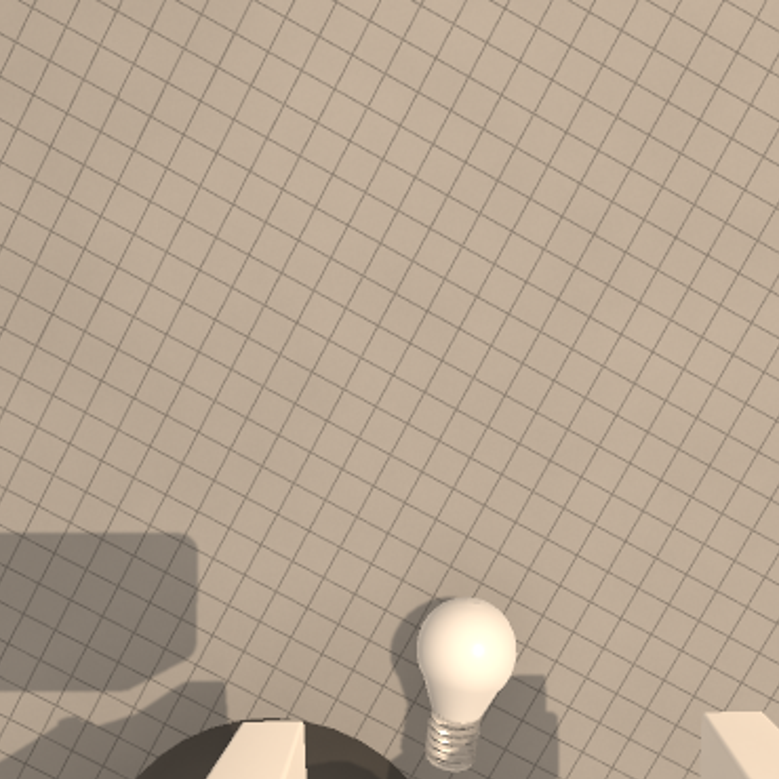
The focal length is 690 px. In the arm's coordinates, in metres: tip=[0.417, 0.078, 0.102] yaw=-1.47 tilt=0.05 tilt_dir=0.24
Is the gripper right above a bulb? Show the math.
Bulb: pixel (462, 674)
Going straight down, the gripper lands at: (487, 654)
Error right in the picture ≈ -0.005 m
Error up in the picture ≈ -0.003 m
Picture right, in the arm's axes = (cos(yaw), sin(yaw)) = (cos(-1.47), sin(-1.47)) = (0.101, -0.995)
Picture up, in the arm's axes = (-sin(yaw), cos(yaw)) = (0.995, 0.101)
Move = error right · picture right + error up · picture up = -0.005 · (0.101, -0.995) + (-0.003) · (0.995, 0.101) = (-0.003, 0.005) m
Target = tip + move = (0.417, 0.078) + (-0.003, 0.005) = (0.414, 0.083) m
Distance to move = √((-0.003)² + 0.005²) = 0.006 m
Lined up (within 0.02 m)? 0.006 < 0.02, so yes
